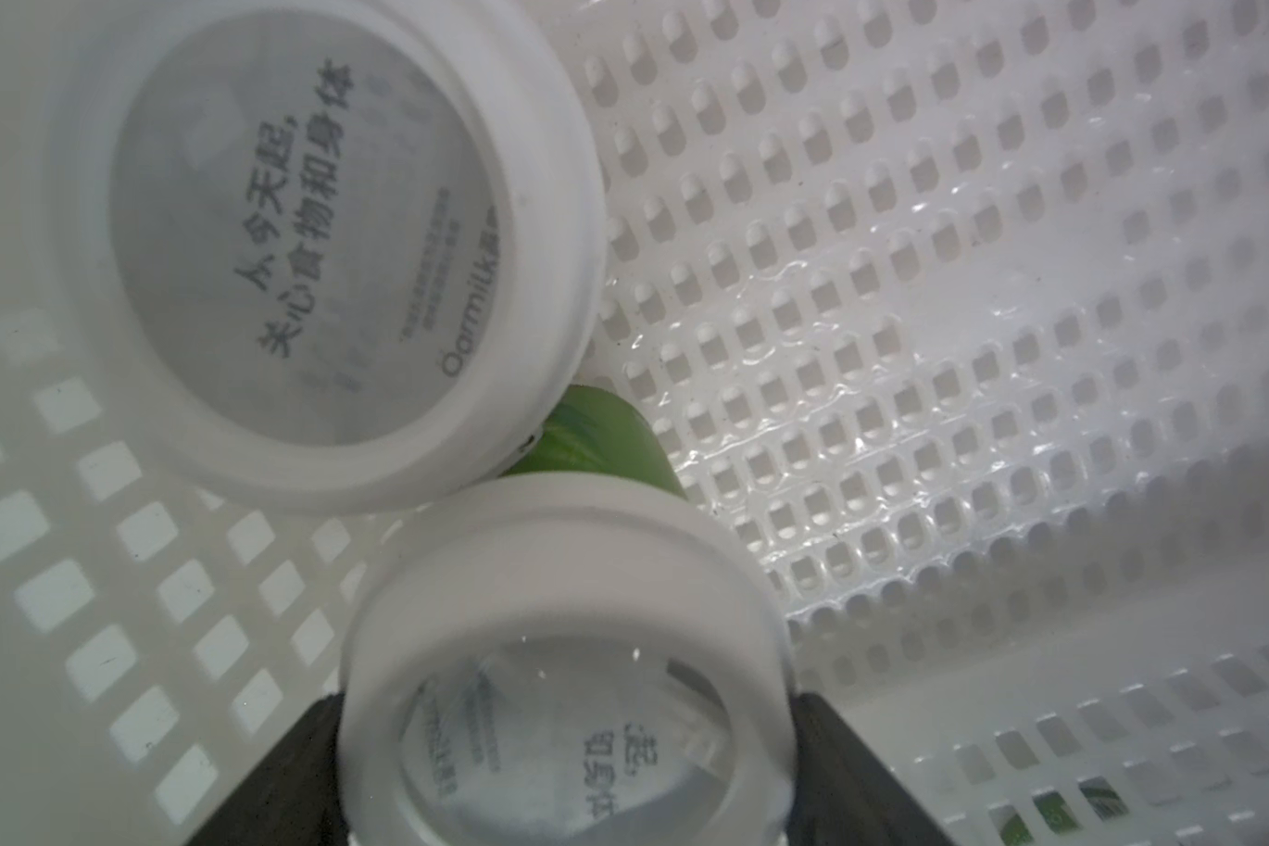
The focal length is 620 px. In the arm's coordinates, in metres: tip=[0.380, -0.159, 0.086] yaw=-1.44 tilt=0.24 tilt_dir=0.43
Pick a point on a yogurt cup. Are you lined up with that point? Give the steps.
Yogurt cup: pixel (566, 728)
Where the gripper would land: (573, 724)
Gap right in the image ≈ 0.000 m
Gap up in the image ≈ 0.008 m
Image right, in the arm's axes = (cos(yaw), sin(yaw)) = (cos(-1.44), sin(-1.44)) = (0.130, -0.991)
Image up, in the arm's axes = (-sin(yaw), cos(yaw)) = (0.991, 0.130)
Move = gap right · image right + gap up · image up = 0.000 · (0.130, -0.991) + 0.008 · (0.991, 0.130) = (0.008, 0.001) m
New position = tip + move = (0.380, -0.159) + (0.008, 0.001) = (0.388, -0.158) m
Length of the move = √(0.008² + 0.001²) = 0.008 m
Lined up (within 0.02 m)? 0.008 < 0.02, so yes
